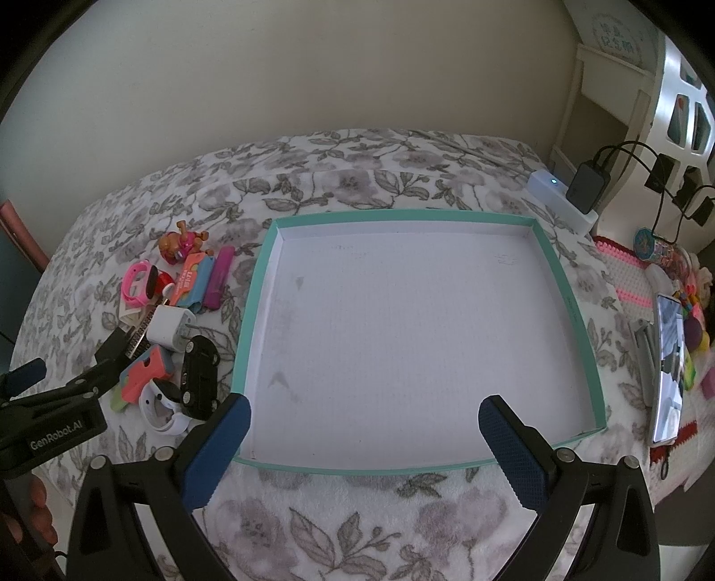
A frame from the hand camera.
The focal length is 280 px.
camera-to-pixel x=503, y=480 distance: 16 centimetres
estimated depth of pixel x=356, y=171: 33 centimetres
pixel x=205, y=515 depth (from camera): 15 centimetres
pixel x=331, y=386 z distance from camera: 21 centimetres
